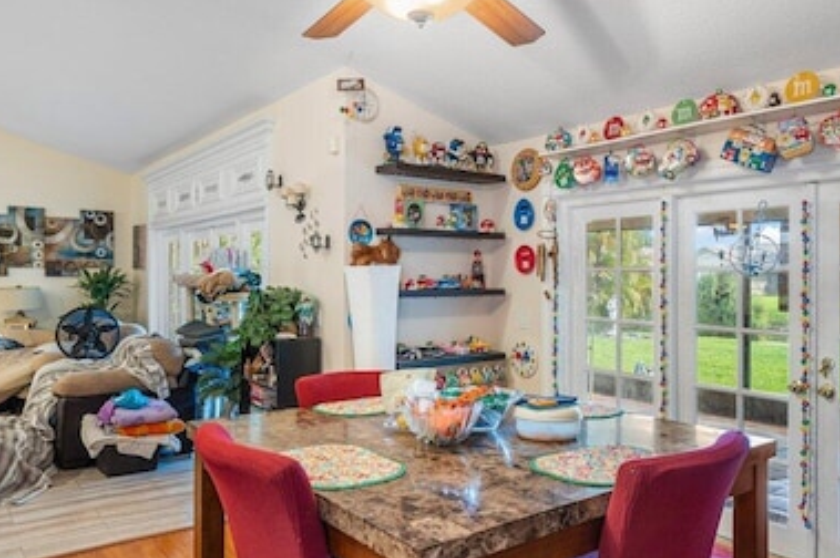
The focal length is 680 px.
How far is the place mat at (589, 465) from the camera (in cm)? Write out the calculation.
Opposite edges: (537, 457), (643, 456)
True span ~ 26.8 cm
Span in pixels = sqrt((643 - 537)**2 + (457 - 456)**2) = 106 px
Distance = focal length * true span / span in pixels = 680 * 26.8 / 106 = 171.9 cm
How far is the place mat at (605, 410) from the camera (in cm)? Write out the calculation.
Opposite edges: (582, 410), (623, 409)
True span ~ 14.0 cm
Span in pixels = sqrt((623 - 582)**2 + (410 - 409)**2) = 41 px
Distance = focal length * true span / span in pixels = 680 * 14.0 / 41 = 232.2 cm
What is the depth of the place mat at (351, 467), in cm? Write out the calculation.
Opposite edges: (283, 452), (405, 472)
True span ~ 30.2 cm
Span in pixels = sqrt((405 - 283)**2 + (472 - 452)**2) = 124 px
Distance = focal length * true span / span in pixels = 680 * 30.2 / 124 = 165.6 cm
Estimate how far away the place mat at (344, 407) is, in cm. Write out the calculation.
Opposite edges: (314, 412), (384, 403)
True span ~ 24.6 cm
Span in pixels = sqrt((384 - 314)**2 + (412 - 403)**2) = 71 px
Distance = focal length * true span / span in pixels = 680 * 24.6 / 71 = 235.6 cm
